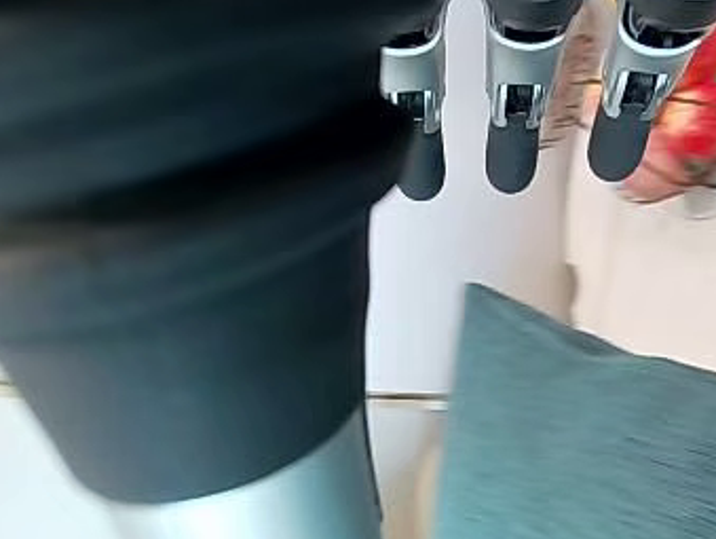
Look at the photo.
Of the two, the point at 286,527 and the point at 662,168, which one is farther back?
the point at 662,168
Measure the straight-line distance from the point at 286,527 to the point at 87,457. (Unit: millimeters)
22 millimetres
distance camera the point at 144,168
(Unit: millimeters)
55 millimetres
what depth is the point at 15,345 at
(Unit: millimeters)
63 millimetres
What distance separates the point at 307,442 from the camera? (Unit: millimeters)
72 millimetres
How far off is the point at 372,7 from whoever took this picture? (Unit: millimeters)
56 millimetres
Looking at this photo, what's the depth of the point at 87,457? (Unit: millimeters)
71 millimetres
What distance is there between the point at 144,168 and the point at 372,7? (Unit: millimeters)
23 millimetres
